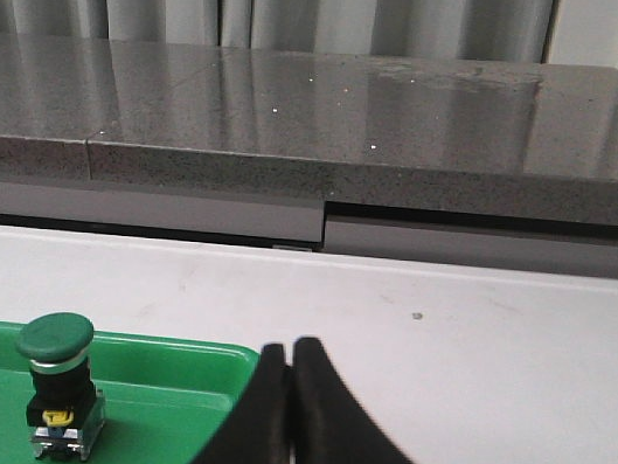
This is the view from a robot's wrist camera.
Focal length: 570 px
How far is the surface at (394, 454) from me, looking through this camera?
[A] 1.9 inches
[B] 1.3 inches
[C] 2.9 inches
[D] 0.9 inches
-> C
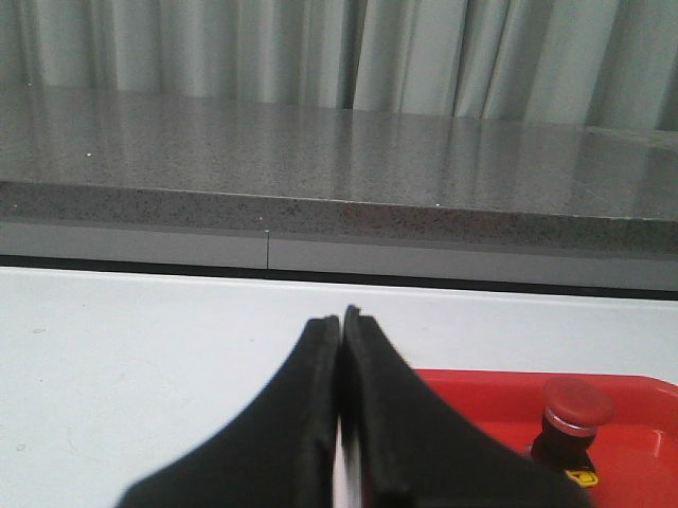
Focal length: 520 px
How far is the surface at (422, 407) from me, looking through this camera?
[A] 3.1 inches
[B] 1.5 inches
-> A
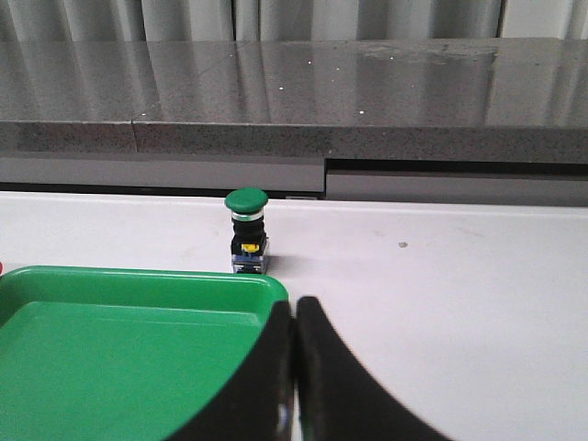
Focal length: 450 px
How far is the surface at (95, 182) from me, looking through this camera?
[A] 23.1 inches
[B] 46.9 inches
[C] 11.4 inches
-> A
